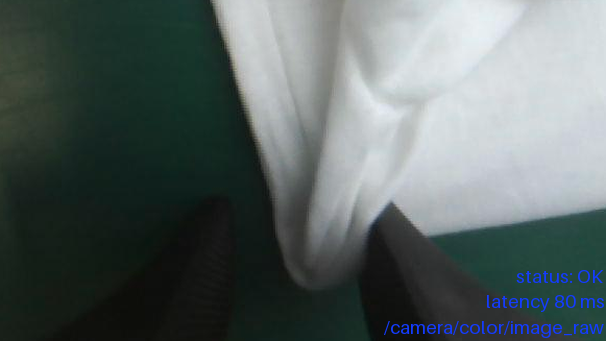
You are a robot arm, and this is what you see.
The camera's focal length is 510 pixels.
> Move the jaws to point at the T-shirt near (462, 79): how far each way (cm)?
It needs 3.6 centimetres right and 3.5 centimetres up.
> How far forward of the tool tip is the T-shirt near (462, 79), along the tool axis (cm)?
Roughly 0.5 centimetres ahead of the tips.
